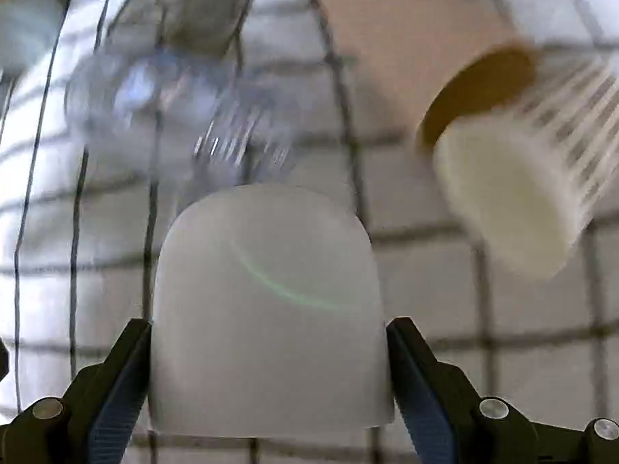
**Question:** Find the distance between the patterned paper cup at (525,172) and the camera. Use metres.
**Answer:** 0.127 metres

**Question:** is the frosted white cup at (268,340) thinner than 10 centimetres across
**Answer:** Yes

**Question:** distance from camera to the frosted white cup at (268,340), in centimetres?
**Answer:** 9.3 centimetres

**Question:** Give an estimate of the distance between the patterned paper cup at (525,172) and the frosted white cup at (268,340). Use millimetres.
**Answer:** 106 millimetres

